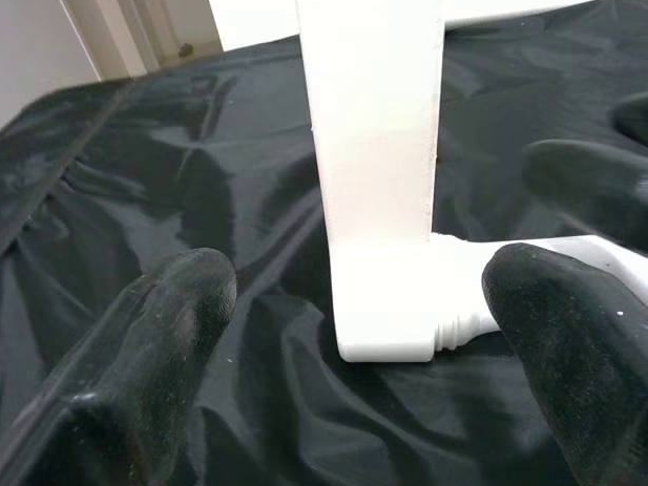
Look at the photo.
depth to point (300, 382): 7.8 inches
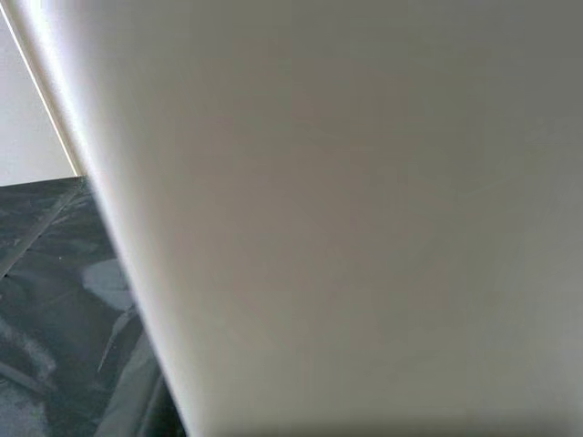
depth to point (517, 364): 2.0 inches
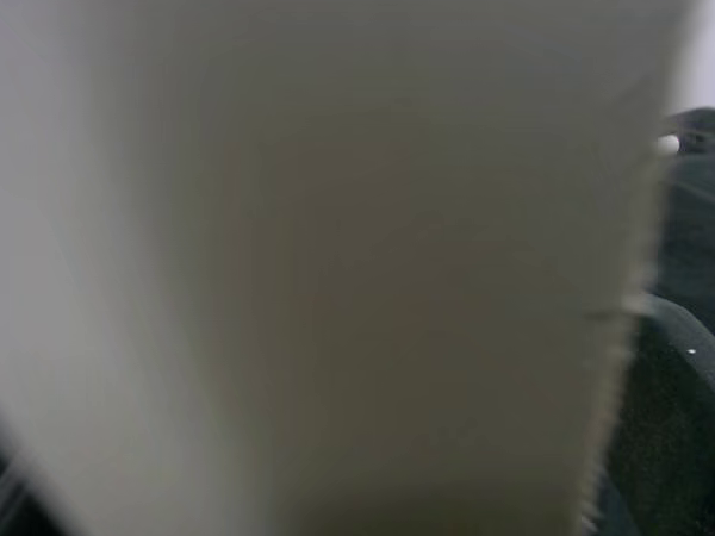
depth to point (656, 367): 2.5 inches
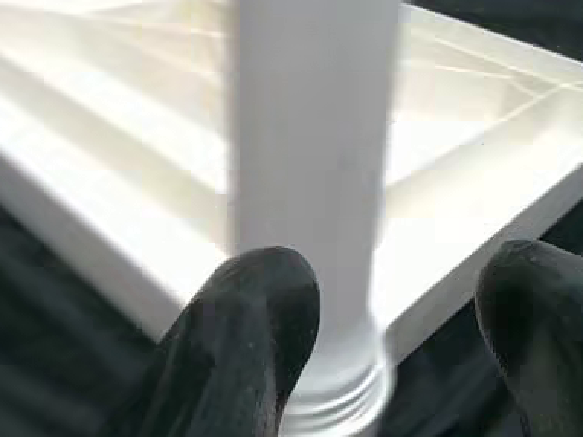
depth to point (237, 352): 2.6 inches
